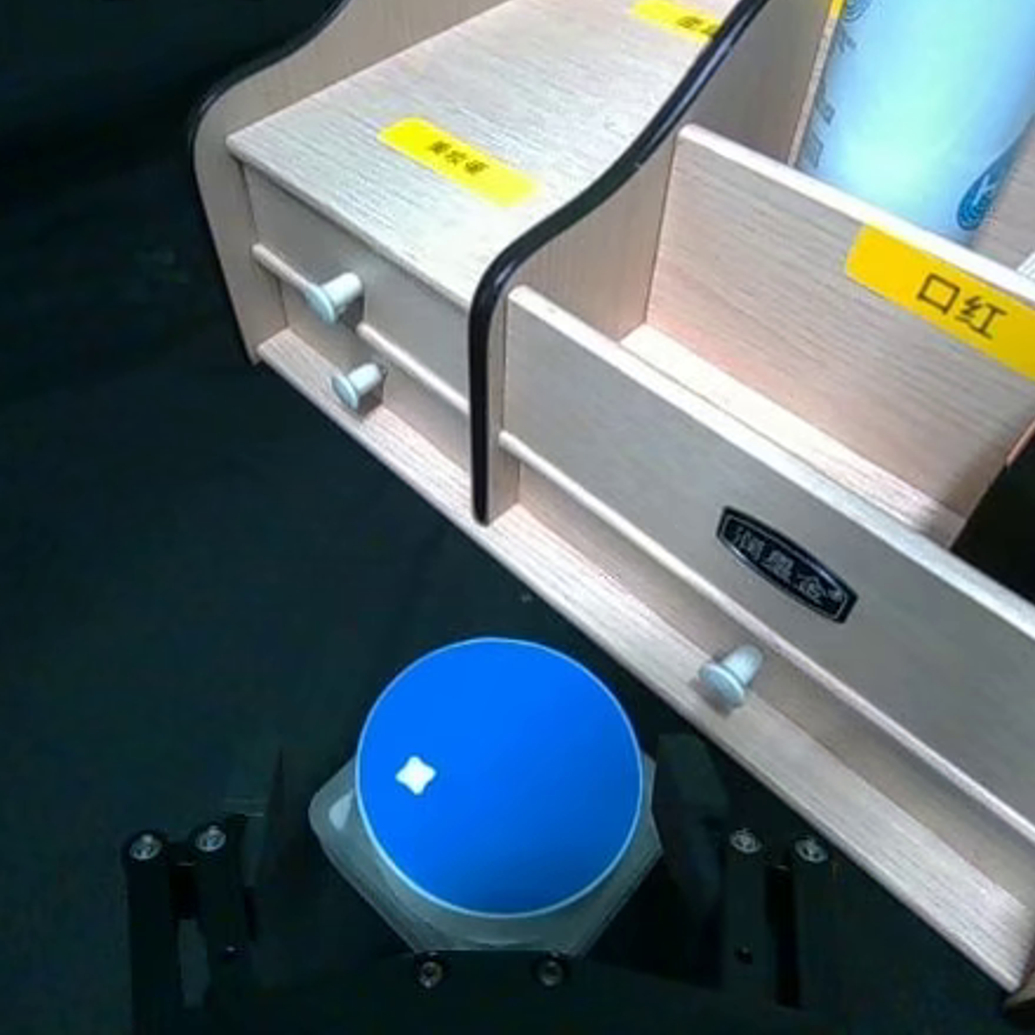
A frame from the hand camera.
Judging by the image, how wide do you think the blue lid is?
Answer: 5.3 cm
